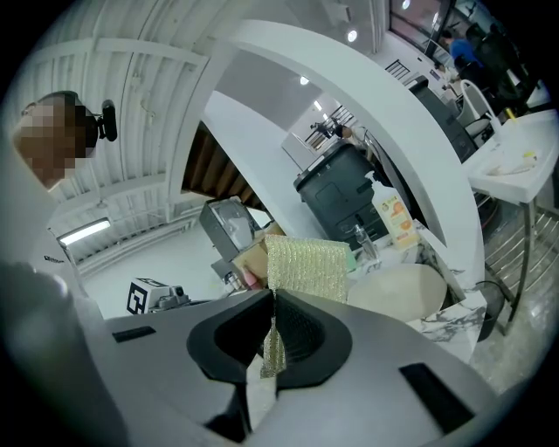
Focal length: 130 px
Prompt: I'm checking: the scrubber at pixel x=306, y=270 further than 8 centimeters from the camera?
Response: Yes

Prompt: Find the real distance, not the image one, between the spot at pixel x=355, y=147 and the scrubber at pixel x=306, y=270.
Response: 97 centimeters

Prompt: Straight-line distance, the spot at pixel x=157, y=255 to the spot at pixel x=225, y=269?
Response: 168 centimeters

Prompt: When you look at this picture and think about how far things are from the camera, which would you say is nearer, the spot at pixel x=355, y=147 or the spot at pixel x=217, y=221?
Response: The spot at pixel x=355, y=147

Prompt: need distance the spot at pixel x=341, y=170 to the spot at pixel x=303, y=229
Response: 54 centimeters

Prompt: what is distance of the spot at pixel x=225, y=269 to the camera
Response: 273 centimeters

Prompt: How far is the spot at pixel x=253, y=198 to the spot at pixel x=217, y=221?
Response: 135 centimeters

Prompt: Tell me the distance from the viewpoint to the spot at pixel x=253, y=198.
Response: 288 centimeters

